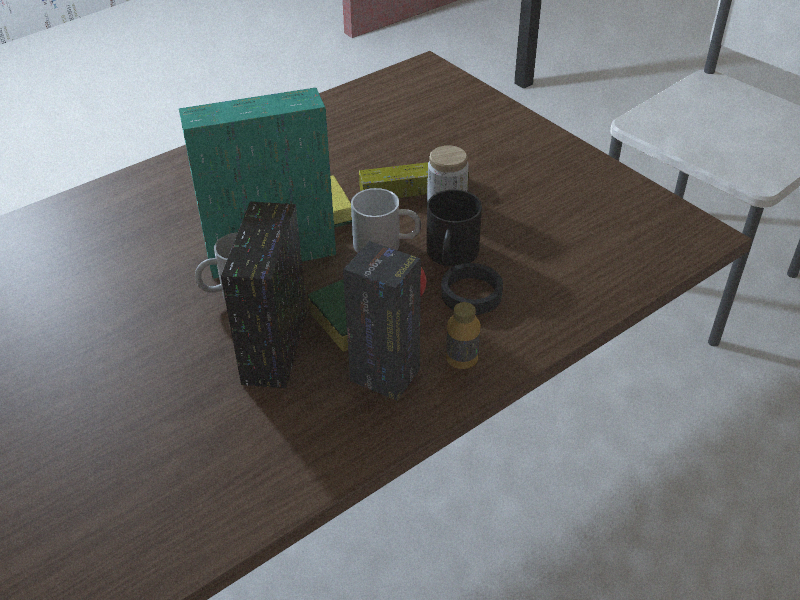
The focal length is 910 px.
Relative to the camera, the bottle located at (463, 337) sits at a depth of 1.26 meters.
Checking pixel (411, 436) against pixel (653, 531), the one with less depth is pixel (411, 436).
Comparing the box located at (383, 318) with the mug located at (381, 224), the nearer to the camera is the box.
